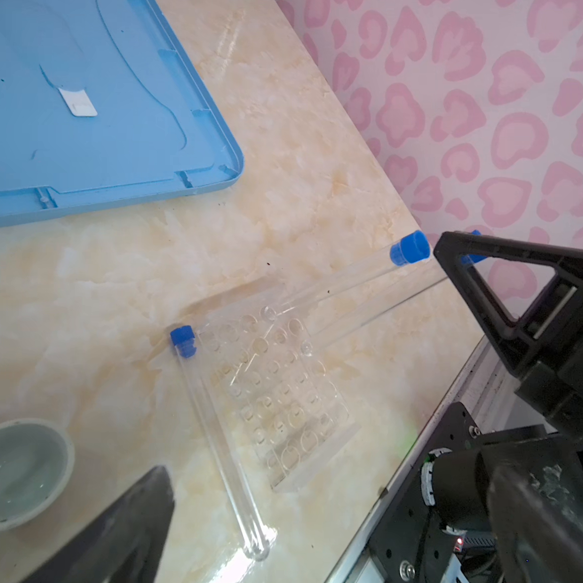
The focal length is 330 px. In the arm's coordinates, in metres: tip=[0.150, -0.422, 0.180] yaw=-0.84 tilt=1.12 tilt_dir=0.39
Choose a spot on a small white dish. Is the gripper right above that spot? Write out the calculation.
Small white dish: at (10, 471)
Where the gripper would land: (172, 506)
Error right in the image ~ -0.086 m
Error up in the image ~ 0.014 m
Image right, in the arm's axes = (cos(yaw), sin(yaw)) = (cos(-0.84), sin(-0.84)) = (0.667, -0.745)
Image up, in the arm's axes = (-sin(yaw), cos(yaw)) = (0.745, 0.667)
Move = error right * image right + error up * image up = -0.086 * (0.667, -0.745) + 0.014 * (0.745, 0.667) = (-0.047, 0.073) m
Target = tip + move = (0.150, -0.422) + (-0.047, 0.073) = (0.103, -0.349) m
Length of the move = sqrt((-0.047)**2 + 0.073**2) = 0.087 m
Lined up (within 0.02 m)? 0.087 >= 0.02, so no
